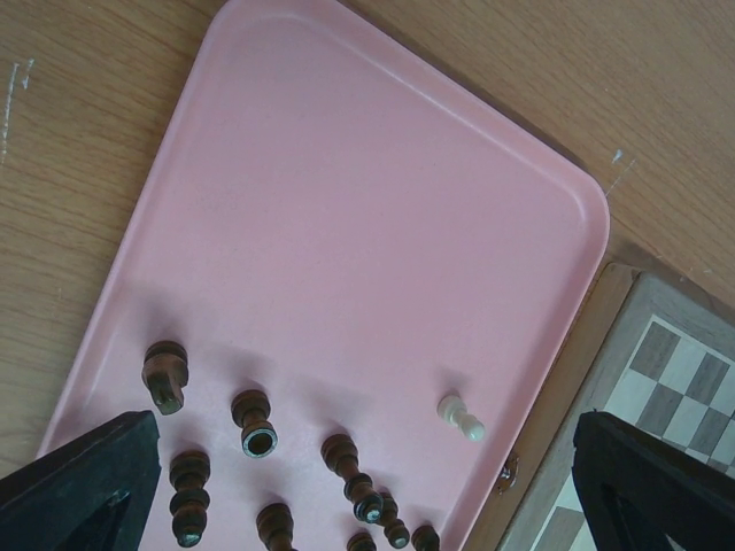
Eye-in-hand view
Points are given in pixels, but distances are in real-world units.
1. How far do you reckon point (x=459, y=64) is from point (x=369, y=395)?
The distance is about 16.4 centimeters.
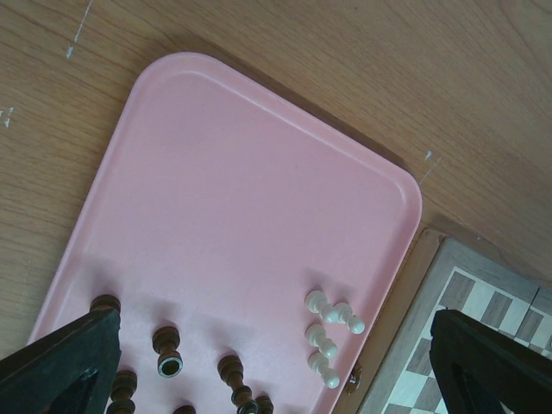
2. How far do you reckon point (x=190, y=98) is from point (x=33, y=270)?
The distance is about 12.9 centimeters.
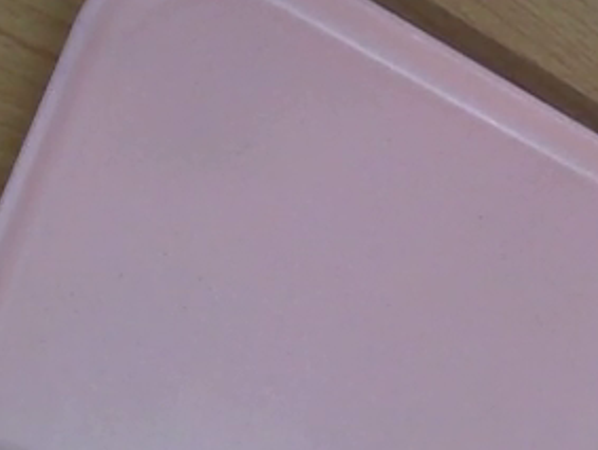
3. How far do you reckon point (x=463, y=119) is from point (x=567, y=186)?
The distance is about 3.7 centimeters.
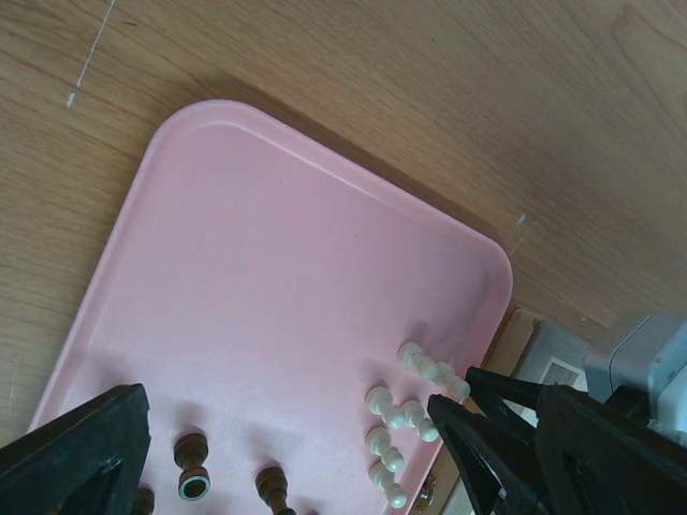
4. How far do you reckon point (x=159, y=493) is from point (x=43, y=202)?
The distance is about 15.5 centimeters.
